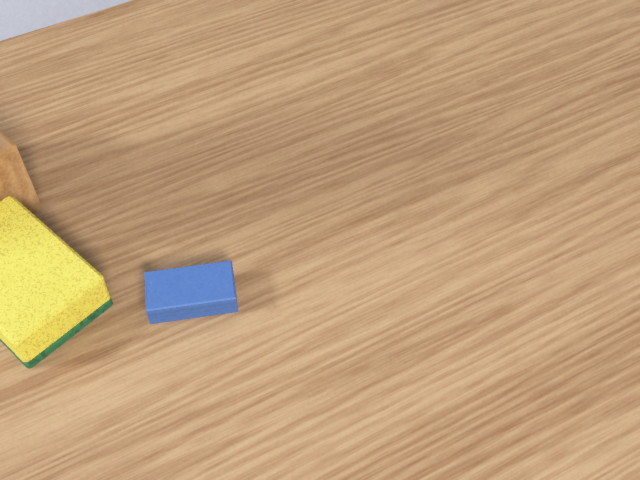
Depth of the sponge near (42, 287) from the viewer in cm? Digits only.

46

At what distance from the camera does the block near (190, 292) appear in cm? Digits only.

47

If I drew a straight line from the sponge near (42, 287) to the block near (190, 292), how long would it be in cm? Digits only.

8

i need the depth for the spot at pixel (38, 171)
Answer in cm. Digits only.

55

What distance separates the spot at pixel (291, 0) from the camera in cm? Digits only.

67

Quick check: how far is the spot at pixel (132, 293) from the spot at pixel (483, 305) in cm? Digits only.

21

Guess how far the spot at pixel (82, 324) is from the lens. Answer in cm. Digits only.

47

